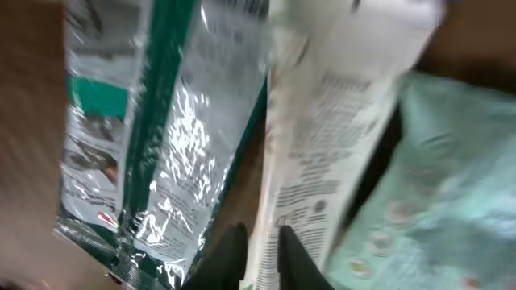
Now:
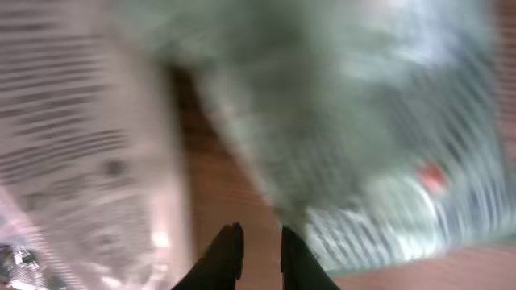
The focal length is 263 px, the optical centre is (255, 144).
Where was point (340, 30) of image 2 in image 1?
out of view
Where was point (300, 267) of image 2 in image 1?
on the gripper
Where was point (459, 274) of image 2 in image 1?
out of view
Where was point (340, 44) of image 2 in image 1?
out of view
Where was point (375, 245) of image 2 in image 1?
out of view
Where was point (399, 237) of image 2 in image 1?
out of view
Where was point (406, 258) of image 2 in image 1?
out of view
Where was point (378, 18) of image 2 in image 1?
out of view
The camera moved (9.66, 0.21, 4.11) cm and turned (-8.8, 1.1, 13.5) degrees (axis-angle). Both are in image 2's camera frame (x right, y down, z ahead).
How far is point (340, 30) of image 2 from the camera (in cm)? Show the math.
In image 1: out of view, so can't triangulate
Depth ≈ 8.3 cm
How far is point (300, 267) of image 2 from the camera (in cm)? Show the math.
In image 1: it moves with the camera, so can't triangulate
Depth ≈ 6.4 cm
